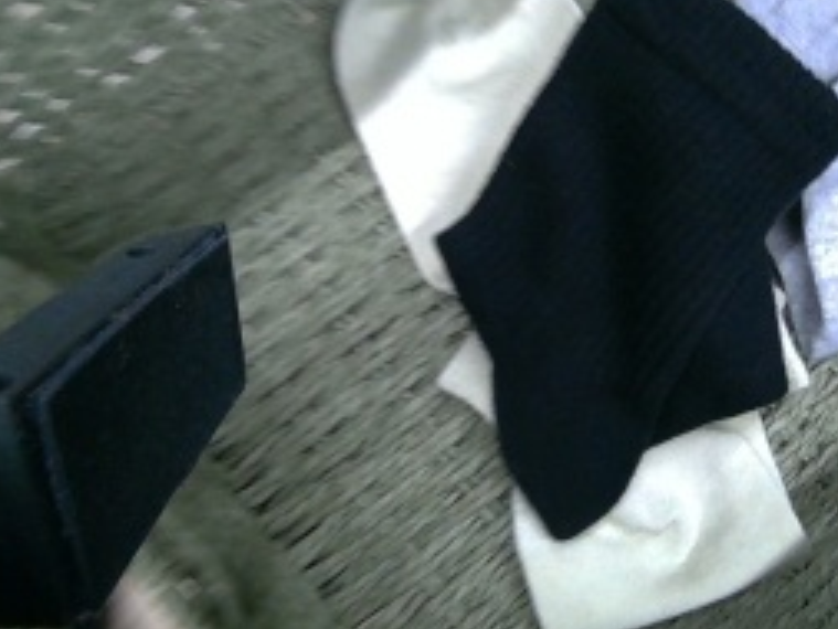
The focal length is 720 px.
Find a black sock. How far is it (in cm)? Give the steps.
Position in the image: (680, 130)
Endpoints: (510, 465), (783, 54)
Span in the image = √((783 − 510)² + (465 − 54)²) = 493 px
Real span ≈ 12.5 cm
Distance from the camera = focal length × real span / span in the image = 720 × 12.5 / 493 = 18.3 cm
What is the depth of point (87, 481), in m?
0.064
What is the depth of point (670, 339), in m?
0.178
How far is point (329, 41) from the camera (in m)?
0.216
